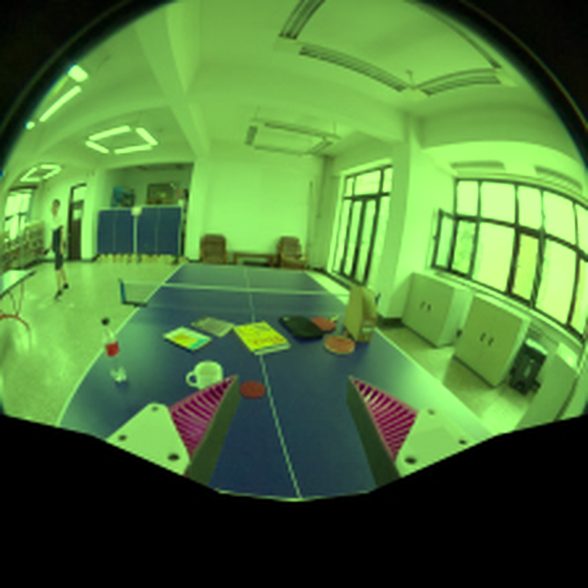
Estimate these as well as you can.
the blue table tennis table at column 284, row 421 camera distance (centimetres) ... 62.1
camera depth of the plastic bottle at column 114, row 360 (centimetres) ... 56.7
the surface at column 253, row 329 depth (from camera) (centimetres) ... 117.4
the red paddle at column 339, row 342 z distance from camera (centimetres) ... 115.3
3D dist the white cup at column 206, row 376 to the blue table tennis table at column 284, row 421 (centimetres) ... 27.8
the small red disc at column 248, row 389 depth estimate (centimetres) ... 73.8
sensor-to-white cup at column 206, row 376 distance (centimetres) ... 64.1
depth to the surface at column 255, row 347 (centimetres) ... 100.2
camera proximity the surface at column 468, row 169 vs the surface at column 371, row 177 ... surface at column 468, row 169
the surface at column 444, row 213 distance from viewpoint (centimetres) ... 329.2
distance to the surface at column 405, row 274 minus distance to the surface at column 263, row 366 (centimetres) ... 241.2
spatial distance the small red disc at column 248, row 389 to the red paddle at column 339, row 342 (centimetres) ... 57.9
